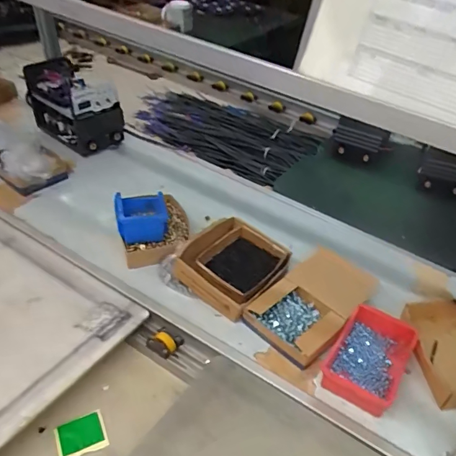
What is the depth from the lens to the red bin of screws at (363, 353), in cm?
82.2
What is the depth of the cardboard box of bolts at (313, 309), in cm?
89.5
